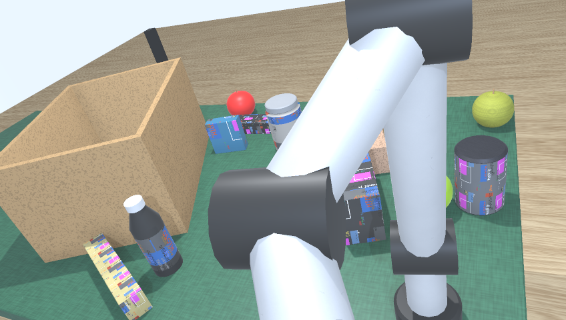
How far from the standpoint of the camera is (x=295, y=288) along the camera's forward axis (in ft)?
0.66

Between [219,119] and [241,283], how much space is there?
44.8 centimetres

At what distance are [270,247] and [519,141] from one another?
7.106ft

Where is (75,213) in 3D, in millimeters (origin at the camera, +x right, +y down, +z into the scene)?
(-382, 98, 762)

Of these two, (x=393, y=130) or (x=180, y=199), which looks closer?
(x=393, y=130)

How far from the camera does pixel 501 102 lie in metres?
0.80

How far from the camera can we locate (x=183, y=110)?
944mm

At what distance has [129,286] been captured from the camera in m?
0.65

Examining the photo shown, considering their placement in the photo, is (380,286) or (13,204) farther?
(13,204)

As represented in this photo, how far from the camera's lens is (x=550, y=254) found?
1469 mm

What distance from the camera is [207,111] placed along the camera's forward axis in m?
1.26

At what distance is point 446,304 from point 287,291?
1.252 feet

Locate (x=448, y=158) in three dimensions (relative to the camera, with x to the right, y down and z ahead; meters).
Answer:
(0.320, -0.003, 0.799)

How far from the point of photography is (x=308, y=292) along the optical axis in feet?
0.65

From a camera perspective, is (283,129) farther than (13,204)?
Yes

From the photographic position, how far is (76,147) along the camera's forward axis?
100.1cm

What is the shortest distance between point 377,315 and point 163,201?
422 millimetres
